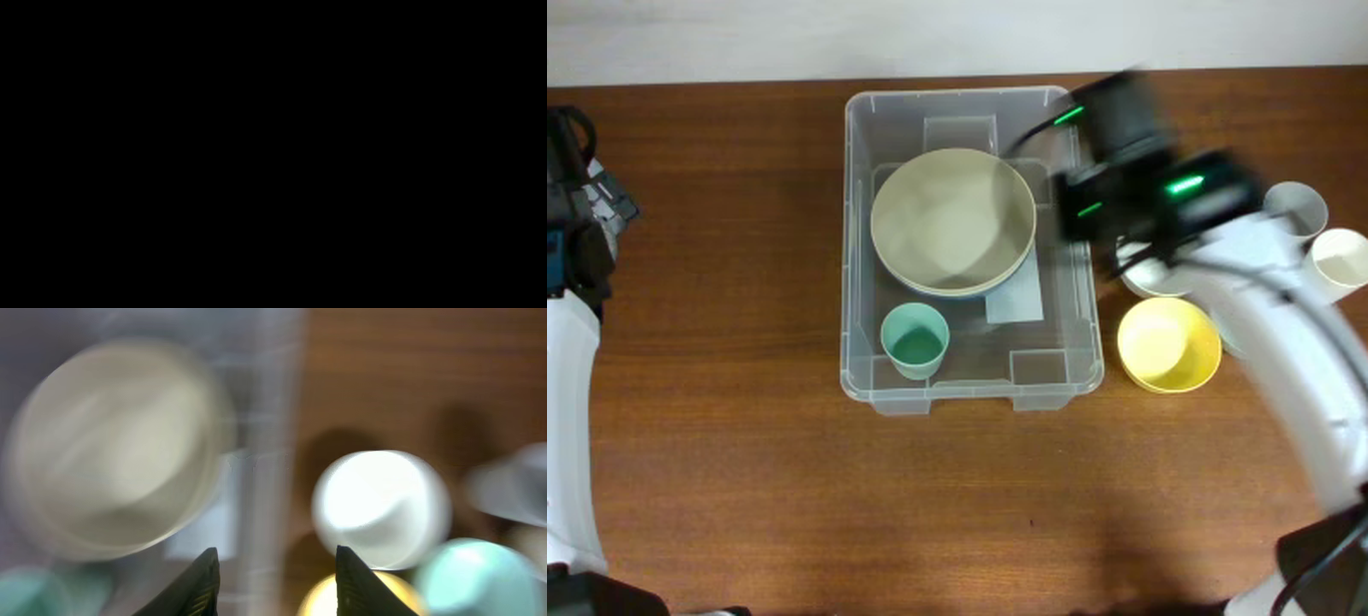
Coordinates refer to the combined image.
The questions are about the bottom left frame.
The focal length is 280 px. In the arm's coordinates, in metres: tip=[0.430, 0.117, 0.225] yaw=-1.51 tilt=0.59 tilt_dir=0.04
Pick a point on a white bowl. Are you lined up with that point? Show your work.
White bowl: pixel (380, 509)
Going straight down, the gripper lands at: (270, 523)
Gap right in the picture ≈ 0.129 m
Gap up in the picture ≈ 0.016 m
Picture right, in the arm's axes = (cos(yaw), sin(yaw)) = (cos(-1.51), sin(-1.51)) = (0.061, -0.998)
Picture up, in the arm's axes = (-sin(yaw), cos(yaw)) = (0.998, 0.061)
Move = gap right × picture right + gap up × picture up = 0.129 × (0.061, -0.998) + 0.016 × (0.998, 0.061) = (0.024, -0.128) m
Target = tip + move = (0.430, 0.117) + (0.024, -0.128) = (0.454, -0.011) m
Length of the move = √(0.024² + (-0.128)²) = 0.130 m
Lined up (within 0.02 m)? 0.130 ≥ 0.02, so no
